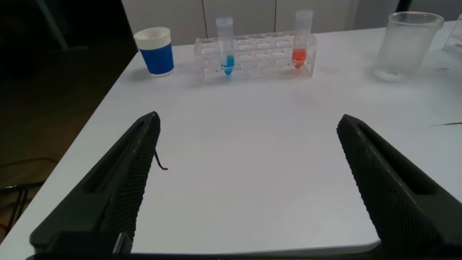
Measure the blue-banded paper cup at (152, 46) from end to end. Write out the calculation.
Physical span ≈ 10.7 cm
Endpoints: (151, 28), (156, 76)
Span in pixels = √((156 - 151)² + (76 - 28)²) = 48 px
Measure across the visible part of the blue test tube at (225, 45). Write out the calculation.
Physical span ≈ 10.7 cm
Endpoints: (224, 16), (226, 73)
Span in pixels = √((226 - 224)² + (73 - 16)²) = 57 px
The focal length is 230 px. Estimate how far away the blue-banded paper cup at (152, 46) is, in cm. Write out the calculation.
Depth = focal length × physical span / span in pixels = 230 × 10.7 / 48 = 51.3 cm
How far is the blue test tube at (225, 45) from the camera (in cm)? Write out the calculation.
Depth = focal length × physical span / span in pixels = 230 × 10.7 / 57 = 43.2 cm
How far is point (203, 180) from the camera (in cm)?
30.6
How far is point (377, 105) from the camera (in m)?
0.395
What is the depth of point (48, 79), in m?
2.456
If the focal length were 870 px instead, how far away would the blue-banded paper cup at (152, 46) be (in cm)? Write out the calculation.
Depth = focal length × physical span / span in pixels = 870 × 10.7 / 48 = 193.9 cm
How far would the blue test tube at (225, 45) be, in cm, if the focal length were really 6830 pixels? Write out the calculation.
Depth = focal length × physical span / span in pixels = 6830 × 10.7 / 57 = 1282.1 cm
